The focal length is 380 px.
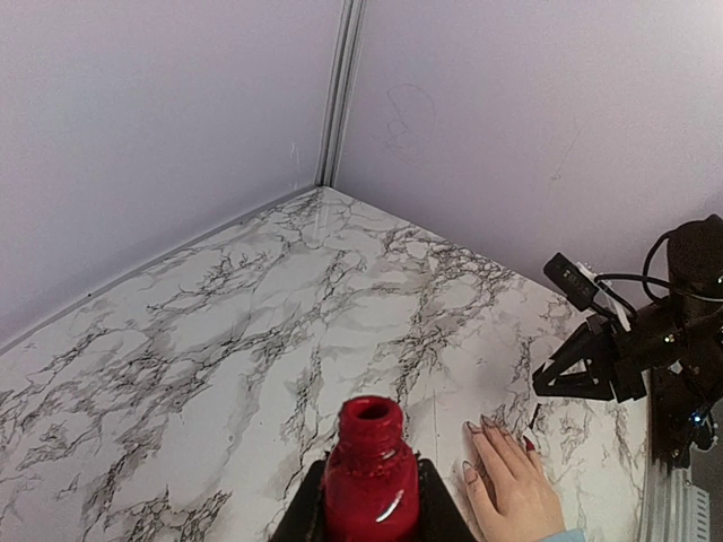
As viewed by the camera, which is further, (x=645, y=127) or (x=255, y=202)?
(x=255, y=202)

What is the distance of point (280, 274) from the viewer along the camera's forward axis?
0.53 metres

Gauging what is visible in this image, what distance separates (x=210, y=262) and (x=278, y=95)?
0.31 m

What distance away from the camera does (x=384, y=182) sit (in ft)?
2.54

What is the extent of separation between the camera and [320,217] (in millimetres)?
673

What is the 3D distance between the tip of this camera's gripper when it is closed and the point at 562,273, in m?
0.28

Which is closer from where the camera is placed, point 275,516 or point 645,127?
point 275,516

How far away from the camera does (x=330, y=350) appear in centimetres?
43.3

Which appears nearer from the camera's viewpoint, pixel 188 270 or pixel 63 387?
pixel 63 387

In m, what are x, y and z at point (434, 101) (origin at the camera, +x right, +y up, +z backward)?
(0.120, 0.325, -0.643)

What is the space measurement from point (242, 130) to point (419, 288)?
1.251 ft

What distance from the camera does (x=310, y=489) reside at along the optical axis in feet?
0.24

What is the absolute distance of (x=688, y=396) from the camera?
1.244 ft

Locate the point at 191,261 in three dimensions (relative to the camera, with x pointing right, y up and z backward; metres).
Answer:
(-0.258, 0.025, -0.515)

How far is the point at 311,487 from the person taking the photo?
0.244 feet

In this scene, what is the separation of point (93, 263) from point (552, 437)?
0.63 metres

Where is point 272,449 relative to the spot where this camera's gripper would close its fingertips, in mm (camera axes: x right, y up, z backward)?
(-90, -106, -229)

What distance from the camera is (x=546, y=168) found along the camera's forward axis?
0.59 meters

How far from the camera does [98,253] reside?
1.424 feet

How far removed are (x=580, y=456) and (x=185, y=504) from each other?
407 mm

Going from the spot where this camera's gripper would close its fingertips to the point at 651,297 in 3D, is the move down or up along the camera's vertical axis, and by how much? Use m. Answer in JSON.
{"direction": "up", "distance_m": 0.035}

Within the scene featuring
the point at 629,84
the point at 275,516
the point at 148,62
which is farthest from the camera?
the point at 629,84

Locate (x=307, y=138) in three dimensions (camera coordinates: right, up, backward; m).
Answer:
(-0.122, 0.281, -0.727)

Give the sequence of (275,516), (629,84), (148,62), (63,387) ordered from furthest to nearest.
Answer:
(629,84), (148,62), (63,387), (275,516)

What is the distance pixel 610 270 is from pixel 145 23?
0.82 metres

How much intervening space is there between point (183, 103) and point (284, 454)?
1.514ft

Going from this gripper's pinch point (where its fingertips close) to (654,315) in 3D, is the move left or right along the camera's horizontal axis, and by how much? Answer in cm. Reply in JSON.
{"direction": "right", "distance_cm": 25.7}
